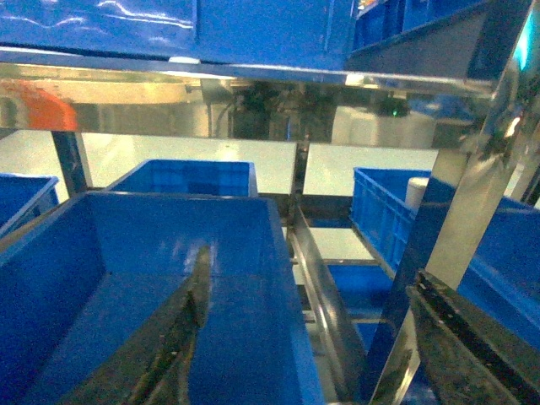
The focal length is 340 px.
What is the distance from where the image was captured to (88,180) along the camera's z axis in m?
1.01

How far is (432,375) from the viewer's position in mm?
88

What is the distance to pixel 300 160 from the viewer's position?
97.9 centimetres

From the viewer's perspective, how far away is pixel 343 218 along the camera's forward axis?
1.15 meters

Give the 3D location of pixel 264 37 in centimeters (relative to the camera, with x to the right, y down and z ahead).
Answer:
(-1.0, -13.2, 26.1)

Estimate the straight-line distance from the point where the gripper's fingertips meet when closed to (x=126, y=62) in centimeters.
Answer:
17.5

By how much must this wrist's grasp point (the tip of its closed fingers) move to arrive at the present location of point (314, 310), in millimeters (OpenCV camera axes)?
(65, 184, 591)

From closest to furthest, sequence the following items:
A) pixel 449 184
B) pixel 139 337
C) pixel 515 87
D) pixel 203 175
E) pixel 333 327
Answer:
pixel 139 337
pixel 515 87
pixel 449 184
pixel 333 327
pixel 203 175

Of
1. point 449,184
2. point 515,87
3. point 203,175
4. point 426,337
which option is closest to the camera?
point 426,337

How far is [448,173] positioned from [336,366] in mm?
402

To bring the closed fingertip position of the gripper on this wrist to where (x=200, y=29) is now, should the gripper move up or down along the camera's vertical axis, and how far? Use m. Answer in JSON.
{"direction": "up", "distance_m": 0.156}

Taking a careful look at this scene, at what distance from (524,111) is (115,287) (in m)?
0.66

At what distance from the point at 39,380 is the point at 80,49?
0.43 meters

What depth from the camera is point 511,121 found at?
217mm

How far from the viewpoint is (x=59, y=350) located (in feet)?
1.62

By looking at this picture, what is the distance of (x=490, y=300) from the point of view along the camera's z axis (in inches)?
18.23

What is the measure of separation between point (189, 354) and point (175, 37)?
0.23 m

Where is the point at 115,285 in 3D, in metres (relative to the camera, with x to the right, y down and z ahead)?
(-0.306, 0.144, 0.639)

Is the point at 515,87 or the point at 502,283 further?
the point at 502,283

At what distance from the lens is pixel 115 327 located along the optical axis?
54.4 cm

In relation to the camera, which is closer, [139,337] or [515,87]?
[139,337]

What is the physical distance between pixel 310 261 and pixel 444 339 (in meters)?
0.73

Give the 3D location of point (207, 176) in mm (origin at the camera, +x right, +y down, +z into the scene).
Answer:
(-221, -103, 1081)

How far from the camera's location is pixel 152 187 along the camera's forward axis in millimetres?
1044

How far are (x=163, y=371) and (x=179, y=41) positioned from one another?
244mm

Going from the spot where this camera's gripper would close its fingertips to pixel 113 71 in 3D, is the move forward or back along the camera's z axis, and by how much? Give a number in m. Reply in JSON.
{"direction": "forward", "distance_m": 0.092}

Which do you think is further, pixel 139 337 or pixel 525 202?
pixel 525 202
